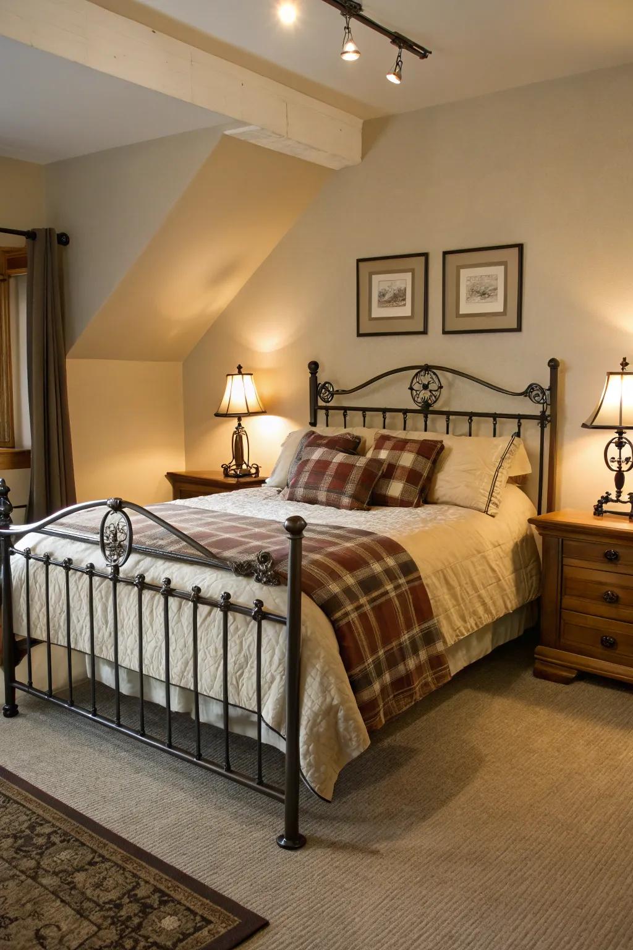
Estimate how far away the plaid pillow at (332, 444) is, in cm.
402.3
